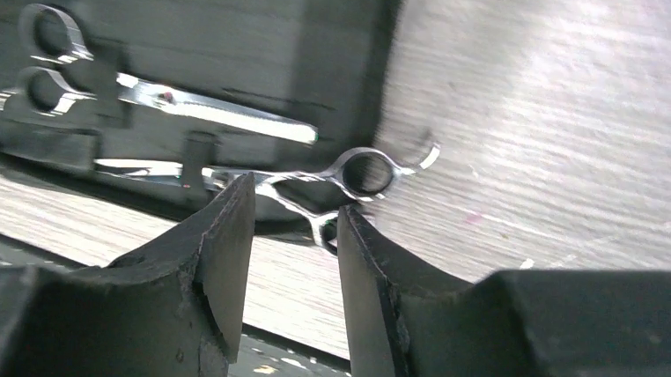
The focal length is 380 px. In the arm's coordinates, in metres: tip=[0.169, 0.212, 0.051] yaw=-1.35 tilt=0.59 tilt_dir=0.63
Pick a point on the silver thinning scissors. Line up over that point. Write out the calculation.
Silver thinning scissors: pixel (153, 95)
Spot straight below the gripper: (315, 175)
Error right in the picture ≈ -0.081 m
Error up in the picture ≈ 0.037 m
Picture right, in the arm's axes = (cos(yaw), sin(yaw)) = (cos(-1.35), sin(-1.35)) = (0.219, -0.976)
Picture up, in the arm's axes = (-sin(yaw), cos(yaw)) = (0.976, 0.219)
Move = error right * picture right + error up * picture up = -0.081 * (0.219, -0.976) + 0.037 * (0.976, 0.219) = (0.018, 0.087) m
Target = tip + move = (0.169, 0.212) + (0.018, 0.087) = (0.187, 0.299) m
Distance to move = sqrt(0.018^2 + 0.087^2) = 0.089 m
Already lined up (within 0.02 m)? 0.089 >= 0.02, so no
